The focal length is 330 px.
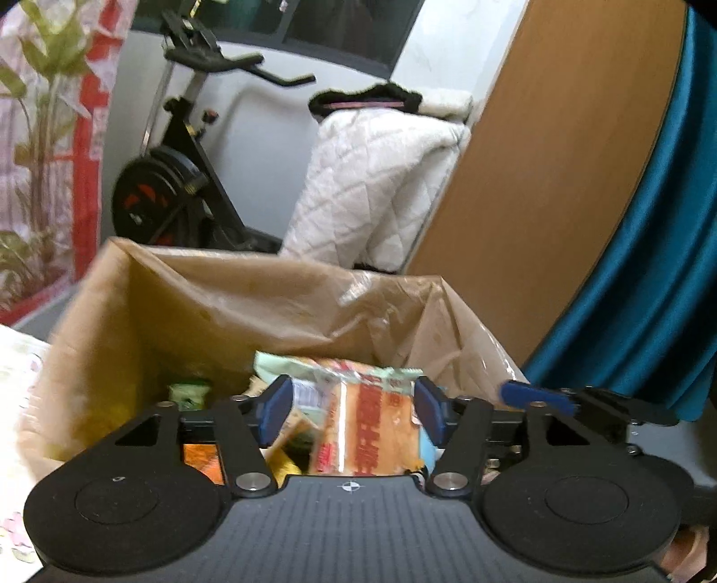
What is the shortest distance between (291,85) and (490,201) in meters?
0.85

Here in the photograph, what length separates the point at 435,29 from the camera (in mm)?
821

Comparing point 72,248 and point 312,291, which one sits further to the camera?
point 72,248

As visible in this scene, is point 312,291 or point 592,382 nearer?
point 312,291

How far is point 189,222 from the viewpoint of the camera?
1003 mm

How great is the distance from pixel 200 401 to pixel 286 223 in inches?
41.80

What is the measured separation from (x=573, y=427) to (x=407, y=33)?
125.2 cm

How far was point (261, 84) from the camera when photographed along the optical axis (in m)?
1.03

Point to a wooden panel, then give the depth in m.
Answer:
(559, 157), 0.454 m

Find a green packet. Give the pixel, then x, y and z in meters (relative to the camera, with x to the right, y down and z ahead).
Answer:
(188, 393), at (-0.144, 0.079, 0.260)

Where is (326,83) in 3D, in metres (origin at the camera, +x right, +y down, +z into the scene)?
(-0.092, -0.765, 0.982)

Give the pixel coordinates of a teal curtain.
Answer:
(649, 292)

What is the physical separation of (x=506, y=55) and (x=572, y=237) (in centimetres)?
34.5

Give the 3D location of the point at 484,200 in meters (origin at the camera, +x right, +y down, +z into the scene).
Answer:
(0.227, -0.176, 0.526)

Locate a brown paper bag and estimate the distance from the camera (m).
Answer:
(188, 292), 0.236 m

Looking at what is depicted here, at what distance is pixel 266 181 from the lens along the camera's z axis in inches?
47.32

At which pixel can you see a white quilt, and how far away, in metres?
(371,179), 0.661 metres

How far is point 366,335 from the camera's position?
326 millimetres

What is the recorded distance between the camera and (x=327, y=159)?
721 millimetres

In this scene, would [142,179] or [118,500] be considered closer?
[118,500]

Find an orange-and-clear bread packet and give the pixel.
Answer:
(368, 425)

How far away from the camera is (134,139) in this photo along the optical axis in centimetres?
107.5

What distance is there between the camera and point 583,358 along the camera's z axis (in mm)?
557
